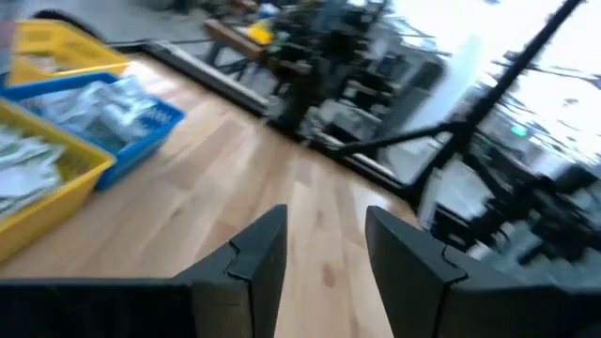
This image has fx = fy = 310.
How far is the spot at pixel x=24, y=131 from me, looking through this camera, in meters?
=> 0.247 meters
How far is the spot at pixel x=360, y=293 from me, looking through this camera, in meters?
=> 0.376 meters
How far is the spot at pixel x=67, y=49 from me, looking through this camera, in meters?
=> 0.435 meters
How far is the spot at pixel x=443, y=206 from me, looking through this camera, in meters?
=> 0.793 meters
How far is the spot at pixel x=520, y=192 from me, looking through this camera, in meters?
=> 0.778 meters
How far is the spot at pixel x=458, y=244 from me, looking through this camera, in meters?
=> 0.803 meters
